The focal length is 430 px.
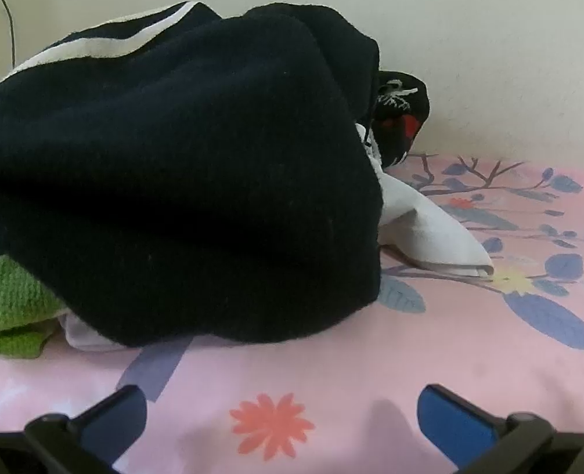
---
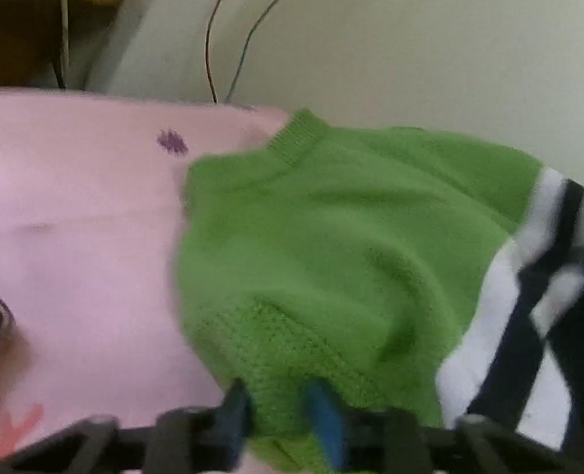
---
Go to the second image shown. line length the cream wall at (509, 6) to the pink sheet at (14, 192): 496 millimetres
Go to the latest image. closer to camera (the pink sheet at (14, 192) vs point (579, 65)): The pink sheet at (14, 192)
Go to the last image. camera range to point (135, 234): 215 millimetres
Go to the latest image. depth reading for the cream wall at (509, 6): 393 millimetres
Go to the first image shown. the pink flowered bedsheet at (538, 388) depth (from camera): 164 millimetres
